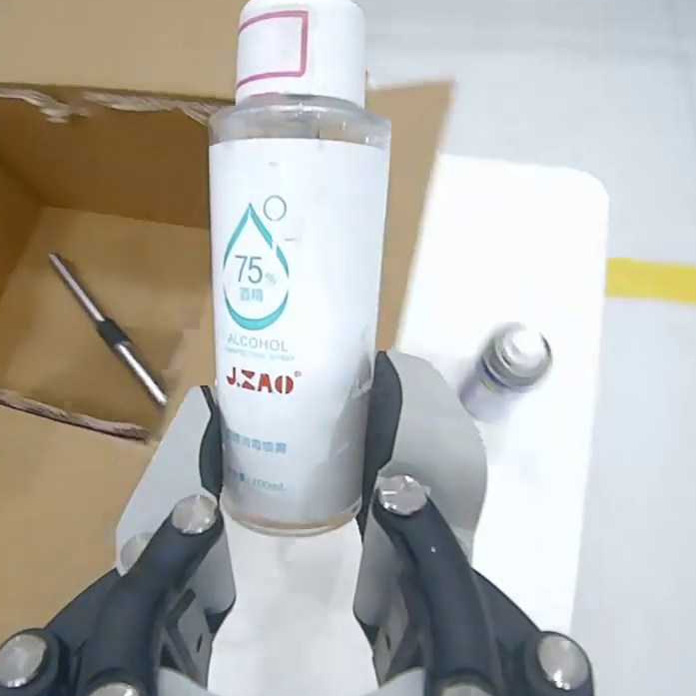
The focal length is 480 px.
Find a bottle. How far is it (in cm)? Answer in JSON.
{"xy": [299, 159], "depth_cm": 8.9}
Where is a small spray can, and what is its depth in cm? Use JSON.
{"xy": [515, 356], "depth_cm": 30.6}
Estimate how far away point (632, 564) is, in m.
0.86
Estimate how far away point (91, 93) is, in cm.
34.9
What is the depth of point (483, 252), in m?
0.45
